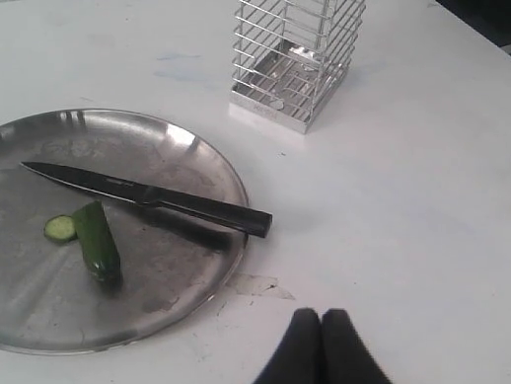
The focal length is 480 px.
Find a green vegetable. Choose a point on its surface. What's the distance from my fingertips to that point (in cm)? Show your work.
Where the fingertips would meet: at (320, 344), depth ≈ 12.0 cm
Green vegetable: at (102, 259), depth ≈ 37.4 cm
Forward = object depth - fingertip depth = 37.4 - 12.0 = 25.4 cm
Right of the fingertips ≈ -16.4 cm
Down from the fingertips ≈ 0.2 cm
Straight-line distance = √(forward² + right² + down²) = √(25.4² + (-16.4)² + 0.2²) = 30.2 cm
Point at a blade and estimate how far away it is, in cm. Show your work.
Pixel: (130, 192)
Edges: (21, 164), (142, 194)
Size in the image = √((142 - 21)² + (194 - 164)²) = 125 px
Actual size ≈ 11.1 cm
Depth = focal length · actual size / size in the image = 480 · 11.1 / 125 = 42.6 cm
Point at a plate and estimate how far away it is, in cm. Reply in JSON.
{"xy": [179, 259], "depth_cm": 40.9}
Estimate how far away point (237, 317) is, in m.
0.39
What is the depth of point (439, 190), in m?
0.55
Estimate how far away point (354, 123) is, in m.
0.61
